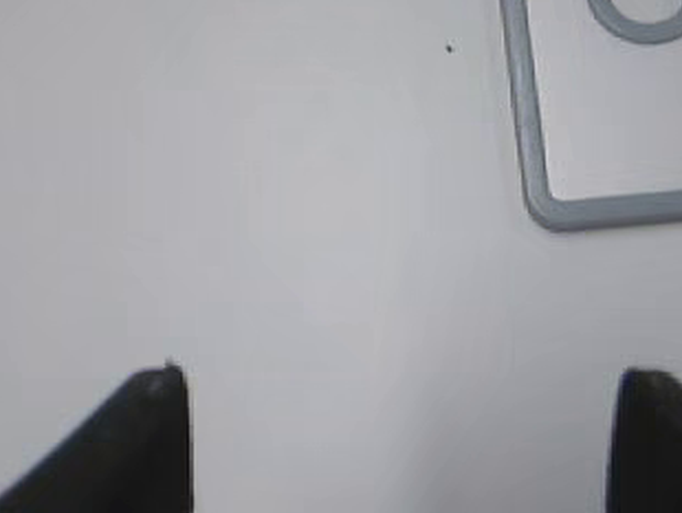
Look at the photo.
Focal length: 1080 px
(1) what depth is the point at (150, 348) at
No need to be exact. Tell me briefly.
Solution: Close to 0.35 meters.
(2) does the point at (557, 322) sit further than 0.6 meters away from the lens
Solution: Nope
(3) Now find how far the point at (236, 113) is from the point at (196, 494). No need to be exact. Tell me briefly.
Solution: My estimate is 0.12 meters.
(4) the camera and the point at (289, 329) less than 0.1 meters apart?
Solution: Nope
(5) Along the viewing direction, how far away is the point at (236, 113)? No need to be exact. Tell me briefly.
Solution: Somewhere near 0.36 meters.
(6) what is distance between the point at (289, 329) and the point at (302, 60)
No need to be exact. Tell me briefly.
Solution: ~0.09 meters
